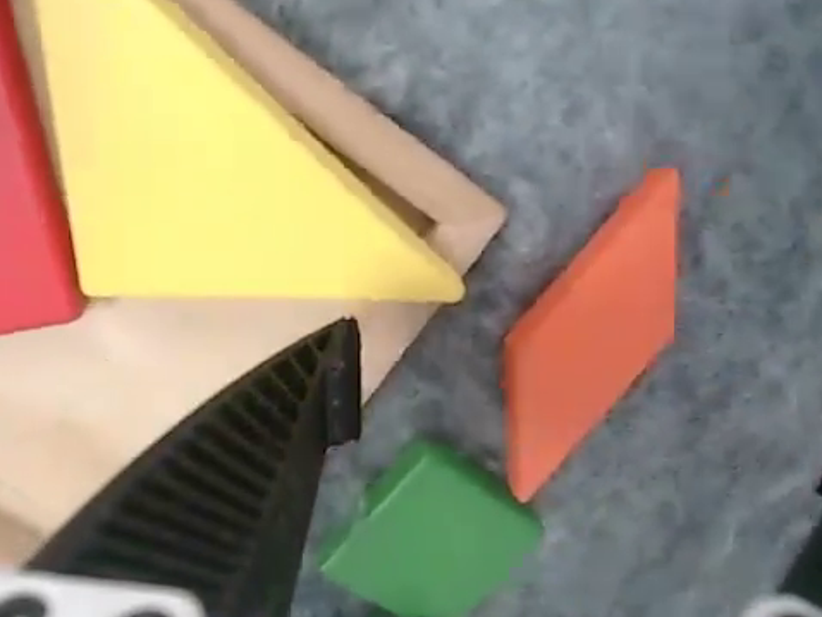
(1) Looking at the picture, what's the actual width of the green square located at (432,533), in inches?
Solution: 1.5 in
